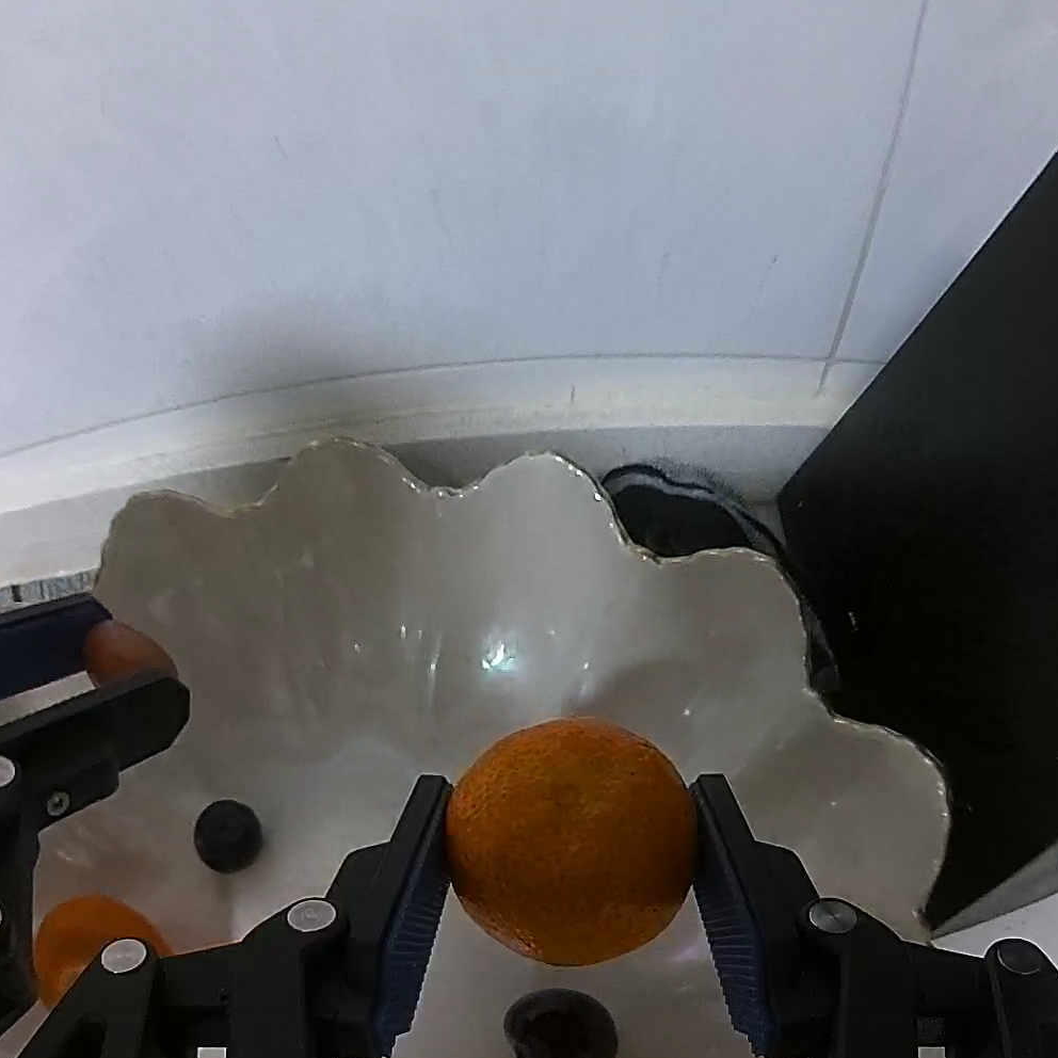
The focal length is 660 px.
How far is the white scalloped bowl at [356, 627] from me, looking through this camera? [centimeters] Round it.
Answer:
19 centimeters
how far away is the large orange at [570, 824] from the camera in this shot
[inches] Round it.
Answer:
4 inches
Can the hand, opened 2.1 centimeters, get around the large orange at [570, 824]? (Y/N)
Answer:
N
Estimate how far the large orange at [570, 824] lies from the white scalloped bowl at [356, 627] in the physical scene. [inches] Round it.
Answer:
4 inches
